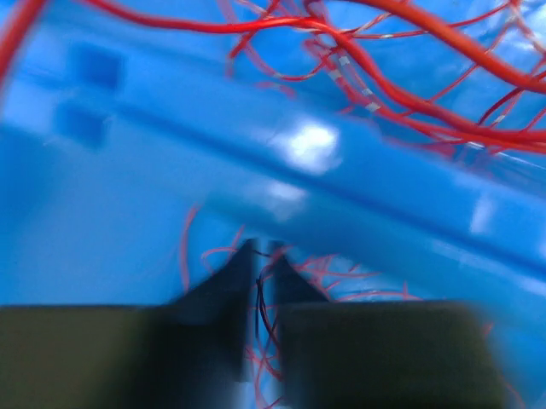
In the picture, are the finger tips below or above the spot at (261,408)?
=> above
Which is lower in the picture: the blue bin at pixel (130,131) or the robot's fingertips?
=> the robot's fingertips
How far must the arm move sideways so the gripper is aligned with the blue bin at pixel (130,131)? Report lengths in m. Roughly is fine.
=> left 0.02 metres
